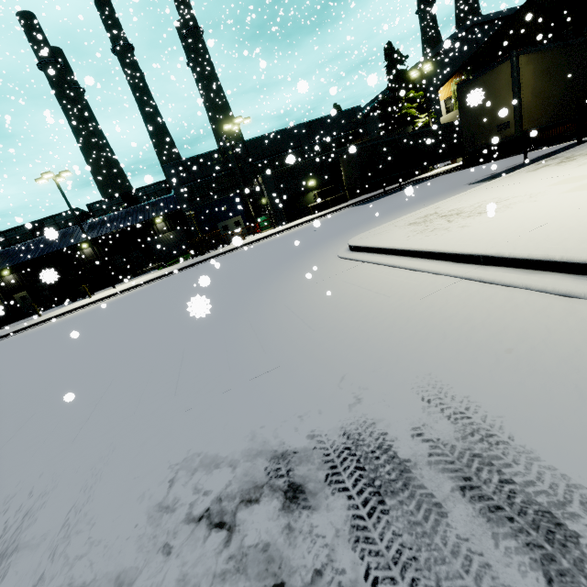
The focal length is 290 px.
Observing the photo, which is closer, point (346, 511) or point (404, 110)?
point (346, 511)

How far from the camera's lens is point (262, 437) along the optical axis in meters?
2.79

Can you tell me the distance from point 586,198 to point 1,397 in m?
13.2

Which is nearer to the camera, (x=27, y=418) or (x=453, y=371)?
(x=453, y=371)

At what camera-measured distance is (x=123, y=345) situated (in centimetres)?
782

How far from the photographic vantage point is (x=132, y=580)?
6.42ft

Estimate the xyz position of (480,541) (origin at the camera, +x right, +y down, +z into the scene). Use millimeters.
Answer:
(978, 1300, 1538)

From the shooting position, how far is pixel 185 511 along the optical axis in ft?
7.61

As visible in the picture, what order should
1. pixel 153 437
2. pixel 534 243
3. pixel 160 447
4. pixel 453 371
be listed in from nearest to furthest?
pixel 453 371
pixel 160 447
pixel 153 437
pixel 534 243

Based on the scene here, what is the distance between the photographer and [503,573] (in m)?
1.40

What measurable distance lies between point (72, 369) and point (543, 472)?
29.3 feet

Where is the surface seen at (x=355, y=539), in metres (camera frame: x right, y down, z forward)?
(0.37, 1.46, 1.74)

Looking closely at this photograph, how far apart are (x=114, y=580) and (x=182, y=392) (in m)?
2.30

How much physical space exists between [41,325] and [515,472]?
2669 cm

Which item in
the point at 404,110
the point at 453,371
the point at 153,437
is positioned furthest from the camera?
the point at 404,110

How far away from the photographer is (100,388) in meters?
5.43

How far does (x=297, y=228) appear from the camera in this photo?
2319cm

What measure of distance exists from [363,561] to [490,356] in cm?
207

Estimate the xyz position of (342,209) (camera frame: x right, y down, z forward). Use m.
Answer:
(4.20, -7.19, 25.14)

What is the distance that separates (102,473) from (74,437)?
1.32 meters

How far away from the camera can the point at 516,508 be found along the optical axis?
1.62m

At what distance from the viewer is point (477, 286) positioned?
4.16m

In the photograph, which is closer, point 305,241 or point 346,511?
point 346,511
